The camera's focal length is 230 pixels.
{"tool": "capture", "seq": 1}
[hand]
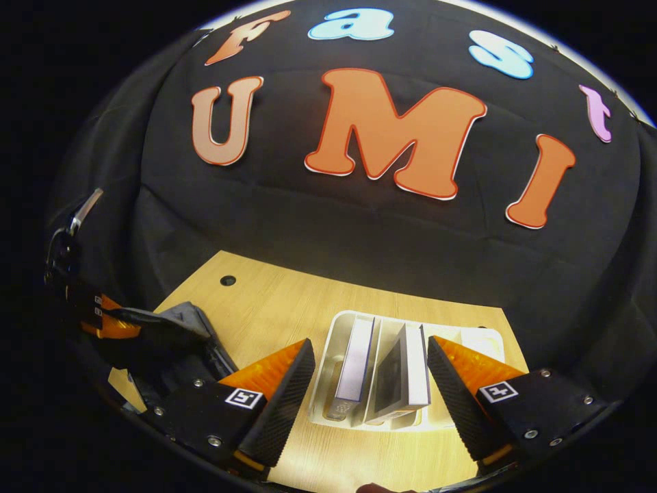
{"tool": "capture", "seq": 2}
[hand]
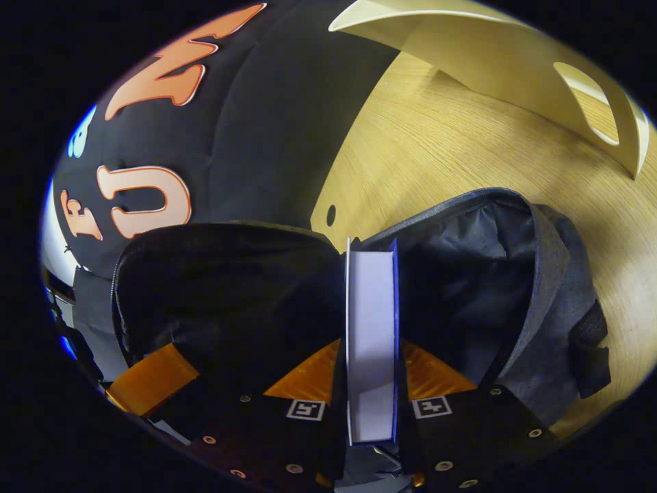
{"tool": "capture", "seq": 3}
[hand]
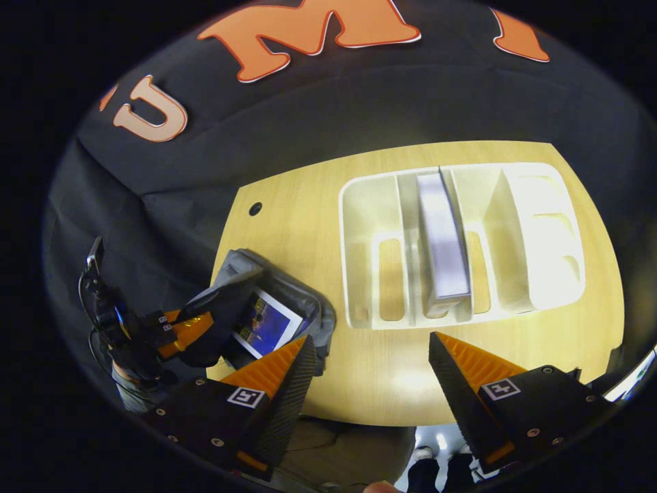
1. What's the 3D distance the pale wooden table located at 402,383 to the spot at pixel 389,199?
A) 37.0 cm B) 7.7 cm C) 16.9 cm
A)
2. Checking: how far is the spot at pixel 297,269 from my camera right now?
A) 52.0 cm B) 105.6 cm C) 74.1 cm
A)
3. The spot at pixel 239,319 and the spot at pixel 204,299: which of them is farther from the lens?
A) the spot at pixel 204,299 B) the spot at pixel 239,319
B)
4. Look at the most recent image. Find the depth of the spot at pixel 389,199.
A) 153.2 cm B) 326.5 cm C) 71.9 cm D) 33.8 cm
D)
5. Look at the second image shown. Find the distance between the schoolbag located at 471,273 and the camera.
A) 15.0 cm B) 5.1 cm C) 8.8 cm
A)
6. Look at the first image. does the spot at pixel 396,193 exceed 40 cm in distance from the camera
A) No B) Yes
B)
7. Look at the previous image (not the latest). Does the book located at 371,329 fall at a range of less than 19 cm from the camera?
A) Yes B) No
A)
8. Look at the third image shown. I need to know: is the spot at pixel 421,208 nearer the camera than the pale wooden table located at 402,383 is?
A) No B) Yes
B)
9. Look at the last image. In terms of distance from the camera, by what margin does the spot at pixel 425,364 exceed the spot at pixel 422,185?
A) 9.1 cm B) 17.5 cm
A)
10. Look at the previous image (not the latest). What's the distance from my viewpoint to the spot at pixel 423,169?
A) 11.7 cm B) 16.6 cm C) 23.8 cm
C)
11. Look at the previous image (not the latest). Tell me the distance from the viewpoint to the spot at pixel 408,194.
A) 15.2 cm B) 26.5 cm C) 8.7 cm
B)
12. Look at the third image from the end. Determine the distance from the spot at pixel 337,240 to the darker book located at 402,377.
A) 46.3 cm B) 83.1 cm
A)
